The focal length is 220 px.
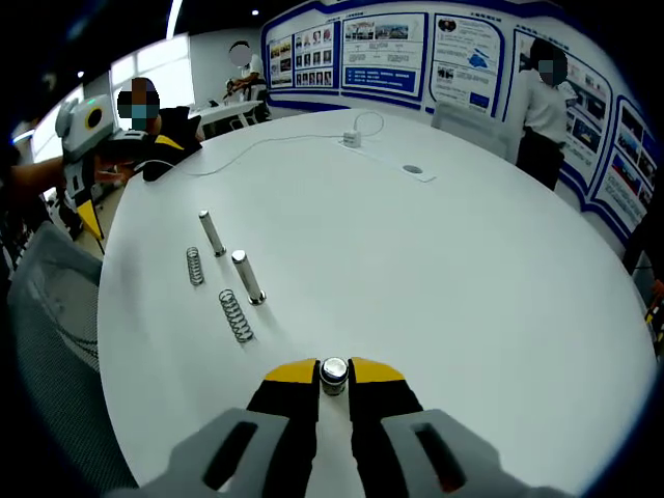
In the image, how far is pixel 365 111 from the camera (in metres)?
0.931

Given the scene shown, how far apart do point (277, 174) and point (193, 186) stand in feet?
0.605

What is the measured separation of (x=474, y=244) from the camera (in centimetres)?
25.0

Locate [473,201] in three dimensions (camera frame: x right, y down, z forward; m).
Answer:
(0.249, -0.099, 0.331)

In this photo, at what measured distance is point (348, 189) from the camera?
330 mm

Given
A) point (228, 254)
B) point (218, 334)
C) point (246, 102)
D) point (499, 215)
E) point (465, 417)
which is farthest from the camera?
point (246, 102)

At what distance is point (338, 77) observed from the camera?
216.5 cm

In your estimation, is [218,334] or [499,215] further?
[499,215]

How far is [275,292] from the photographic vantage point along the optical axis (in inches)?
7.78

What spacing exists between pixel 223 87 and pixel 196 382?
4.866 m

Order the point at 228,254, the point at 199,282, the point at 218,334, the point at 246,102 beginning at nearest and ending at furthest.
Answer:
the point at 218,334
the point at 199,282
the point at 228,254
the point at 246,102

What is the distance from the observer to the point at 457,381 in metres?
0.136

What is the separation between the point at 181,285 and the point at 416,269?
25.8cm

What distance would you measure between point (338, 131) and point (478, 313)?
62.5cm

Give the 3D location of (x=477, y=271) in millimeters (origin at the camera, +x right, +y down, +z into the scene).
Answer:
(167, 17, 218)

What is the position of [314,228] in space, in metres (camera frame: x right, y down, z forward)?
(-0.025, -0.034, 0.262)

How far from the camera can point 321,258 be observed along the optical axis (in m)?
0.228

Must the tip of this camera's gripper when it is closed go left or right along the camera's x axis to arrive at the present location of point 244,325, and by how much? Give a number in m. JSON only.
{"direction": "left", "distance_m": 0.082}

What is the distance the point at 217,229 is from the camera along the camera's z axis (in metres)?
0.262

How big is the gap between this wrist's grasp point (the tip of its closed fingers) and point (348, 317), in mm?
57

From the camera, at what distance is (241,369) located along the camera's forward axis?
5.67 inches

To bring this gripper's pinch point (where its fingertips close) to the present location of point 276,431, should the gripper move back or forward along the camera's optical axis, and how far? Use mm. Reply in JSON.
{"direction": "back", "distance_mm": 80}

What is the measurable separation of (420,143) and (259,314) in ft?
2.064

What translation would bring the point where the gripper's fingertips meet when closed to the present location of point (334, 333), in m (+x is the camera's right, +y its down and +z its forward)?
(-0.005, 0.001, 0.045)

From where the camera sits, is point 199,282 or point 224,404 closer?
point 224,404

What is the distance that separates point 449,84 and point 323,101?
1937mm

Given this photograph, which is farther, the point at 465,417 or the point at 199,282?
the point at 199,282
